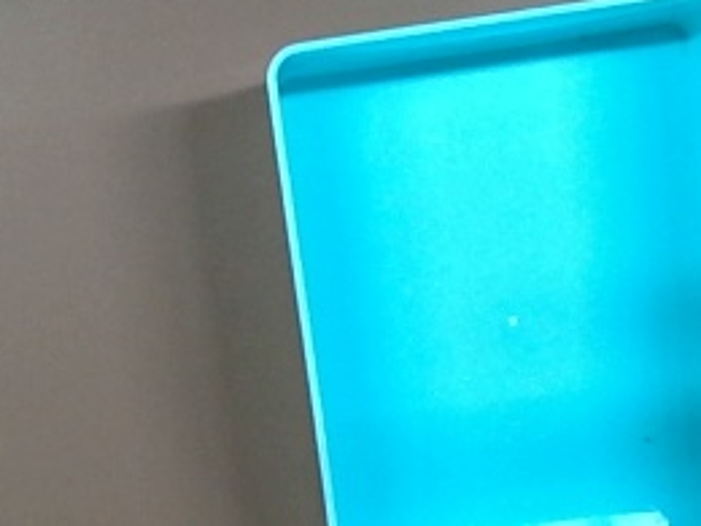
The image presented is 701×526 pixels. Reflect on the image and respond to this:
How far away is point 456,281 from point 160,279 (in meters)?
0.164

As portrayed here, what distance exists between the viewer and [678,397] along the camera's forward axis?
618mm

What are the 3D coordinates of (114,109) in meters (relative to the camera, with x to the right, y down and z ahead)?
(-0.127, -0.083, 0.552)

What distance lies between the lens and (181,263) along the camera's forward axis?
1.861 ft

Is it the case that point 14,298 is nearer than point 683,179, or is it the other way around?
point 14,298

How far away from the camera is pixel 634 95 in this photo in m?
0.594

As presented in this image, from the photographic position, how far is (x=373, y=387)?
0.590 metres

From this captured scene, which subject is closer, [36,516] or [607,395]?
[36,516]

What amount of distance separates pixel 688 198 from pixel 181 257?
28.2cm

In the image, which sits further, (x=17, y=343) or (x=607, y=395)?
(x=607, y=395)

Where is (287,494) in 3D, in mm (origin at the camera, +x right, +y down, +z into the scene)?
(-37, 131, 591)

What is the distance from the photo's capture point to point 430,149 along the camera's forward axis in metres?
0.580

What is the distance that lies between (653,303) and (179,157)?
27.6 cm

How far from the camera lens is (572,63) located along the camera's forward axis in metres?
0.587

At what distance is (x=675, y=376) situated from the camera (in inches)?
24.26

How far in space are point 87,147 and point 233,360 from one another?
142mm

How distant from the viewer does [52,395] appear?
56.4 cm

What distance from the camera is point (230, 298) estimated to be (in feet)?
1.881

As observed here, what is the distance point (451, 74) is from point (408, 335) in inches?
5.70

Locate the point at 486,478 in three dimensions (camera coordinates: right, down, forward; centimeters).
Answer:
(7.5, 12.2, 60.6)

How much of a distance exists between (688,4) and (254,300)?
262 mm
